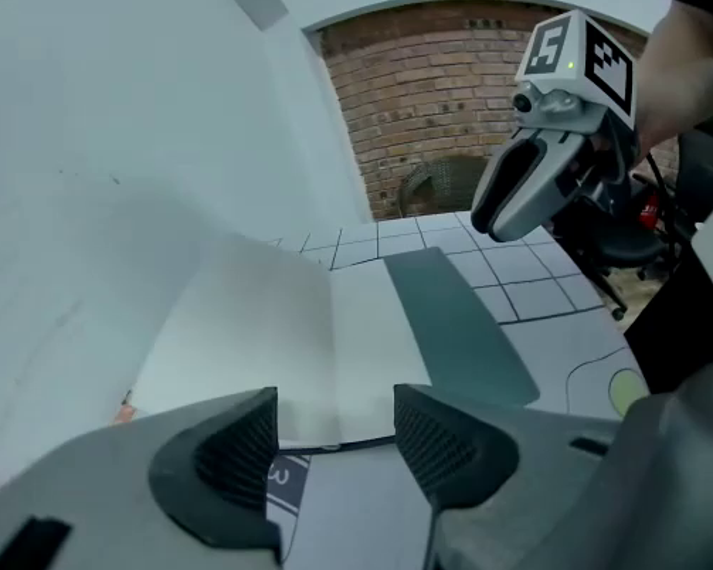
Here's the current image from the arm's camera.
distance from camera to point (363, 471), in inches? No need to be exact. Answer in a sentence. Point (363, 471) lies at roughly 5 in from the camera.
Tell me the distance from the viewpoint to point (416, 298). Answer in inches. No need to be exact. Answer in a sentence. Looking through the camera, point (416, 298) is about 9 in away.
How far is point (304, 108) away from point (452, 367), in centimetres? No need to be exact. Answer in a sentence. The actual distance between point (304, 108) and point (452, 367) is close to 108 cm.
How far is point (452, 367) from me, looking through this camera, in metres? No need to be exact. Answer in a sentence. The depth of point (452, 367) is 0.16 m.
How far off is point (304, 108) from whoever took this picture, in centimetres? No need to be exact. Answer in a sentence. Point (304, 108) lies at roughly 77 cm from the camera.
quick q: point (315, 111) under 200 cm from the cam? Yes.
